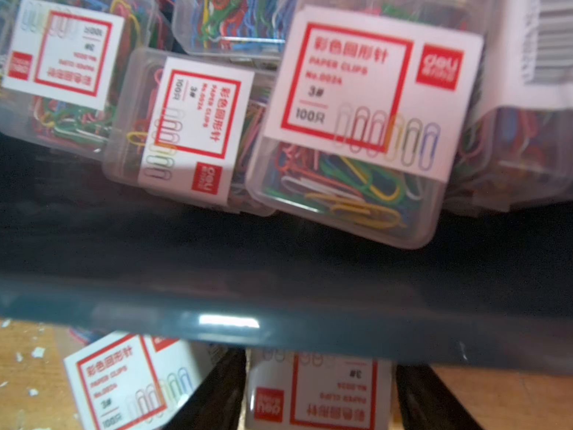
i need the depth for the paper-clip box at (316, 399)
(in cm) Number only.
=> 8.7
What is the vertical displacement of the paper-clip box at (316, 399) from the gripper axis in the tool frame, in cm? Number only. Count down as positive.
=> 0.5
